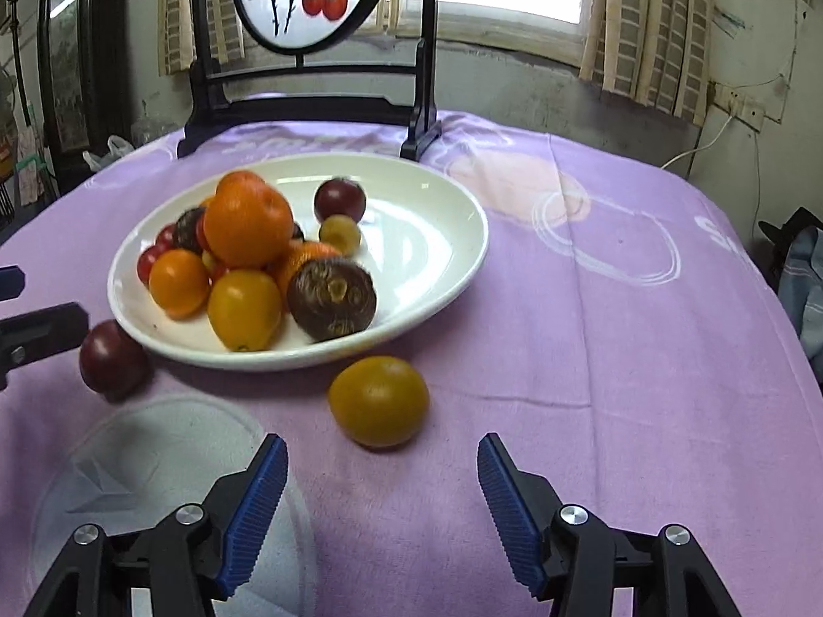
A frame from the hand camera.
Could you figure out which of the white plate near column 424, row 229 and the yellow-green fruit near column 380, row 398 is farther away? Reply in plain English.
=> The white plate is farther.
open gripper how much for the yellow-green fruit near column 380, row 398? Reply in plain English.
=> I'd say 3.9 cm.
